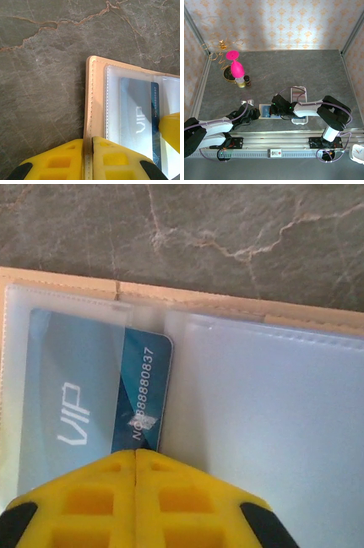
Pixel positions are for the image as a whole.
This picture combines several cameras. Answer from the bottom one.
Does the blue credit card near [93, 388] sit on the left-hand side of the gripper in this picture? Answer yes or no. Yes
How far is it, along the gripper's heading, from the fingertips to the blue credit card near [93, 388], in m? 0.017 m
